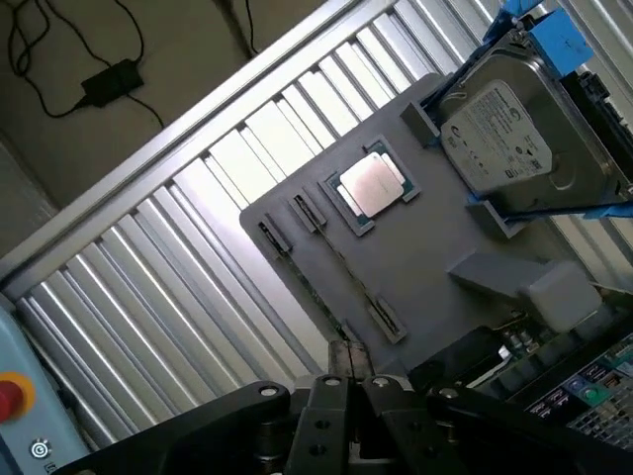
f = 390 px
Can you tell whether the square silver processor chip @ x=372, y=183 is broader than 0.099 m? no
